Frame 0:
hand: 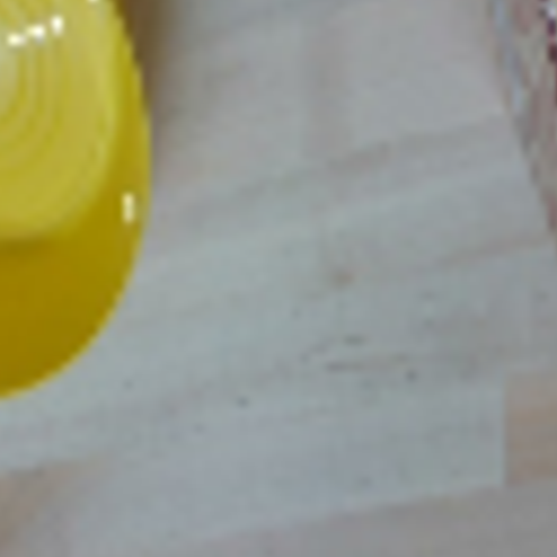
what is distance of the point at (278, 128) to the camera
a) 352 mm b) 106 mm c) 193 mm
a

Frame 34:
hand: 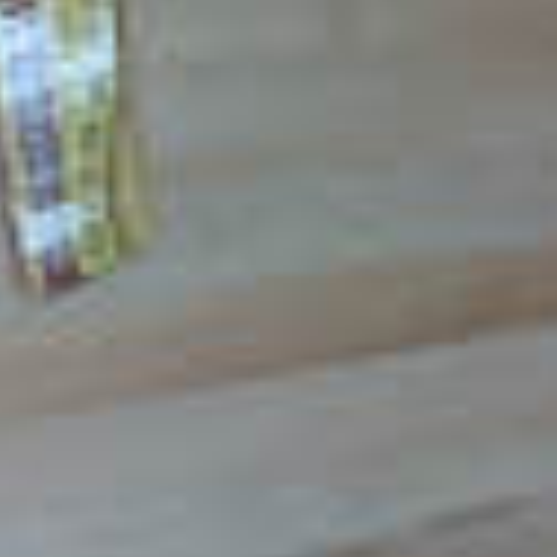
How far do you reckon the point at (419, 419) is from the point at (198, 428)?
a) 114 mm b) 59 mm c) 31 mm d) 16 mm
a

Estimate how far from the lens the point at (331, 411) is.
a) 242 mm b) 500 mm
b

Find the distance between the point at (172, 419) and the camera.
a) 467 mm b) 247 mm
a

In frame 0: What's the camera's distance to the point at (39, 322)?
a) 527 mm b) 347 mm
b

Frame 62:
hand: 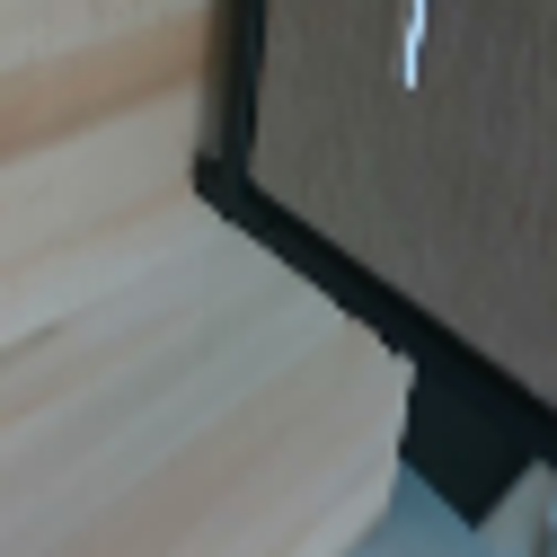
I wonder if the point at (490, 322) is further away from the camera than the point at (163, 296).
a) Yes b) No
b

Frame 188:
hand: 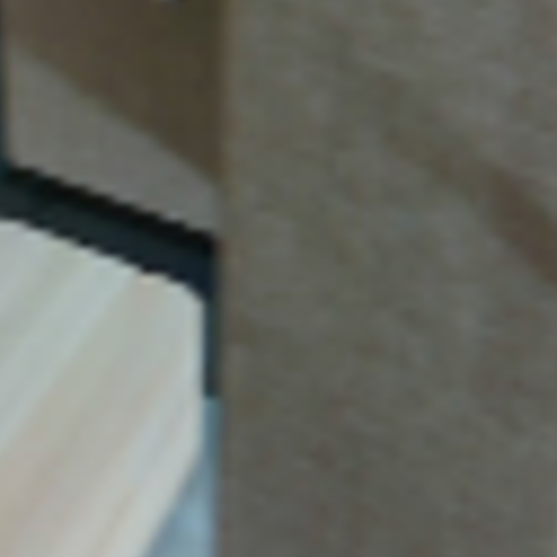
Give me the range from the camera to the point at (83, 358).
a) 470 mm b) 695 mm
b

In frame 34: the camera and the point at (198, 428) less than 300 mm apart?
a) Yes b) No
b

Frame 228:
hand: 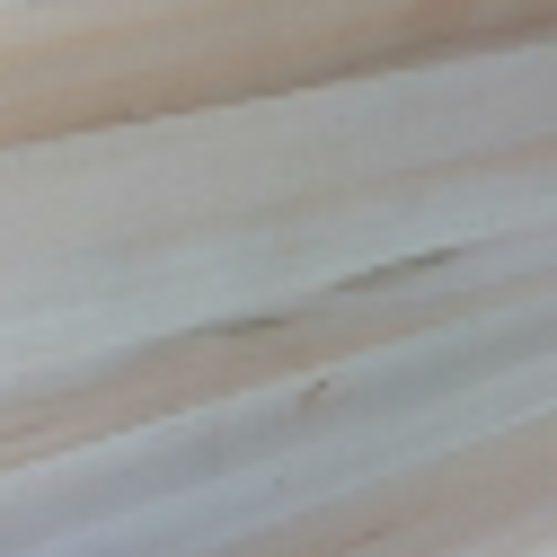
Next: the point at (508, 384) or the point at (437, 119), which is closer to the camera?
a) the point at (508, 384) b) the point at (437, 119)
b

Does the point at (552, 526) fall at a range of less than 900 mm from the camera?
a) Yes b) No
a

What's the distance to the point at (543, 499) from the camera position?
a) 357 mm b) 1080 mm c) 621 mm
c

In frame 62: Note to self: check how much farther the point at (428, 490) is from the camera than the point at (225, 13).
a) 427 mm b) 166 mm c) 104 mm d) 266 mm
a

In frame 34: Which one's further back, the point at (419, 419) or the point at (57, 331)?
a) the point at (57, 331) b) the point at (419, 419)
b

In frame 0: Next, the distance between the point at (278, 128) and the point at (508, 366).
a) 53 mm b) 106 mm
b

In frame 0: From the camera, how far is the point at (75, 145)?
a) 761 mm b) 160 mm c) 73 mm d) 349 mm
d

